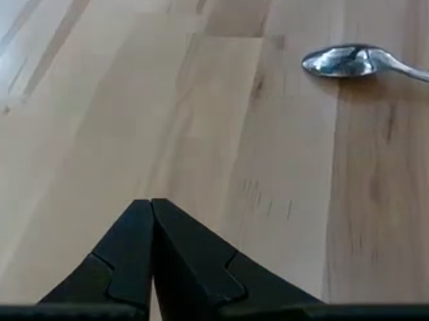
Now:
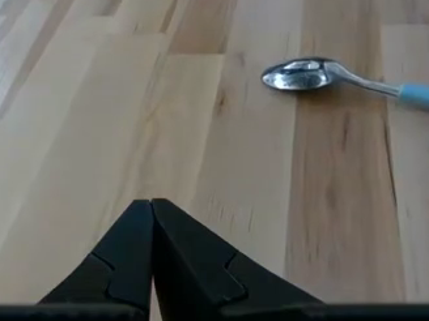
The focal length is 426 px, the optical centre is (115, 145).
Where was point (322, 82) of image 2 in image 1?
[367, 70]
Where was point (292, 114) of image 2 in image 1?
[334, 101]
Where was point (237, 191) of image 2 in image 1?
[275, 178]
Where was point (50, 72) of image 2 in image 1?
[79, 49]
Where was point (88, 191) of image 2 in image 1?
[119, 171]
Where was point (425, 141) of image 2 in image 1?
out of view
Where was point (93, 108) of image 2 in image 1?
[125, 88]
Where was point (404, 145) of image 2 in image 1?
out of view
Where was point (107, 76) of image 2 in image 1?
[140, 55]
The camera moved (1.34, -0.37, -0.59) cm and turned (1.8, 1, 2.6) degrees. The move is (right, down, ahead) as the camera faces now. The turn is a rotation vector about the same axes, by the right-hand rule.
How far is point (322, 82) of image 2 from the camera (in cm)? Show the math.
In image 1: (367, 70)
Lens distortion: small
Without the rotation = (367, 70) rotated by (-1.8, -1, -2.6) degrees = (352, 73)
Disparity in x = 352 - 322 = 30 px
Pixels from centre = 352 - 115 = 237 px
Depth = (focal length * move right - pixels from centre * move ahead) / disparity = (426 * 1.34 - 237 * (-0.59)) / 30 = (570.84 - (-139.83)) / 30 = 710.67 / 30 = 23.7 cm
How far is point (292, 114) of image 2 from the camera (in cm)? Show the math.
In image 1: (334, 101)
Lens distortion: small
Without the rotation = (334, 101) rotated by (-1.8, -1, -2.6) degrees = (322, 105)
Disparity in x = 322 - 292 = 30 px
Pixels from centre = 322 - 115 = 207 px
Depth = (focal length * move right - pixels from centre * move ahead) / disparity = (426 * 1.34 - 207 * (-0.59)) / 30 = (570.84 - (-122.13)) / 30 = 692.97 / 30 = 23.1 cm
